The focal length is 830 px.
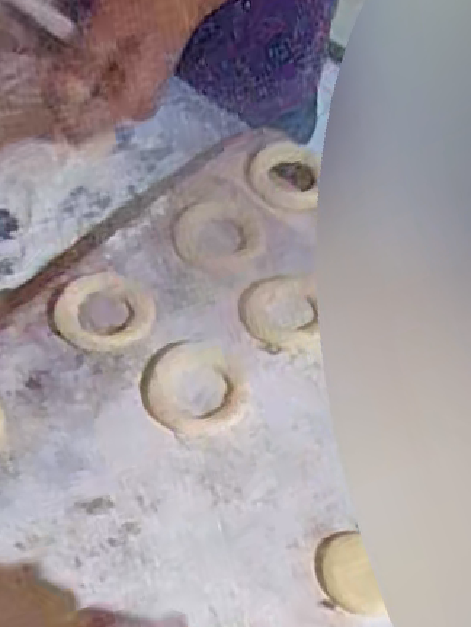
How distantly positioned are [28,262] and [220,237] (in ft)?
0.470

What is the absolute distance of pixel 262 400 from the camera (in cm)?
53.1

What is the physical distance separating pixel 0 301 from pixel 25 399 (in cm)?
9.9

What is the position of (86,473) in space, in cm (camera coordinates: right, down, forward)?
(-9.0, 9.7, 49.5)

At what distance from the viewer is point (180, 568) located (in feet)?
1.547

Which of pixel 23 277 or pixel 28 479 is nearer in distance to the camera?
pixel 28 479

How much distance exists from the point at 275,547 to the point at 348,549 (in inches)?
1.74

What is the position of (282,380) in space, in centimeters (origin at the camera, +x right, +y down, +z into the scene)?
(3.1, 4.4, 54.3)

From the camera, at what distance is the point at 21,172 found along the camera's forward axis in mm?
655

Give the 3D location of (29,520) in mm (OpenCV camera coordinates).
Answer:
(-119, 120, 474)

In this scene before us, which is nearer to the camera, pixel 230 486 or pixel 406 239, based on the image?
pixel 230 486

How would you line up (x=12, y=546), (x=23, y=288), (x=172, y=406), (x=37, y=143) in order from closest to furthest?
(x=12, y=546) < (x=172, y=406) < (x=23, y=288) < (x=37, y=143)

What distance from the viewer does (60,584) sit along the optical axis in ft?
1.501

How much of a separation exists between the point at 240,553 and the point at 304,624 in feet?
0.179

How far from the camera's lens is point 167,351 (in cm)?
54.5

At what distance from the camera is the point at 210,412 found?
52.3 cm

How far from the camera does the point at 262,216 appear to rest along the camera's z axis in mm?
623

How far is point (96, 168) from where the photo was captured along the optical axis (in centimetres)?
67.5

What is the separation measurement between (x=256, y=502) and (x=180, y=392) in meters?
0.086

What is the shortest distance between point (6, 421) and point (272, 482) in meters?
0.167

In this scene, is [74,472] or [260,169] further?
[260,169]

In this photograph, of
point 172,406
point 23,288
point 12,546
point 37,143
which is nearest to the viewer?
point 12,546

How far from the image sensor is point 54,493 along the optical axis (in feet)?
1.593
